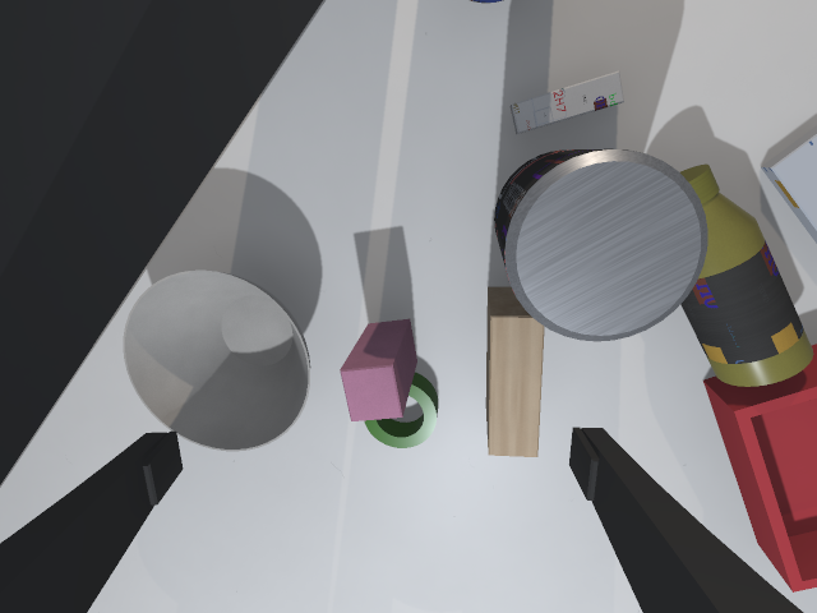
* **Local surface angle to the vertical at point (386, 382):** 90°
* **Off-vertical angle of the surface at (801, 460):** 90°
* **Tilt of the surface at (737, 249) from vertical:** 80°
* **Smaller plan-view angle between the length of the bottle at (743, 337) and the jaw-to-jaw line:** 59°
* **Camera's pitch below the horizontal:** 71°
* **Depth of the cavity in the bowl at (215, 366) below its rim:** 5.7 cm
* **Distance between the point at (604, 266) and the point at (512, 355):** 8.4 cm
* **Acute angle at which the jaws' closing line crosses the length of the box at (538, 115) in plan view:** 15°
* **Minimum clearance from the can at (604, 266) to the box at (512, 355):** 0.7 cm
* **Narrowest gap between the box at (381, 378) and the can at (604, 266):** 7.3 cm
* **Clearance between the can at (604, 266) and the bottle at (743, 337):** 0.6 cm
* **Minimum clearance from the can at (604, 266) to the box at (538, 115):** 1.4 cm
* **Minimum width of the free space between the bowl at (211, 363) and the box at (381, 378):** 2.1 cm
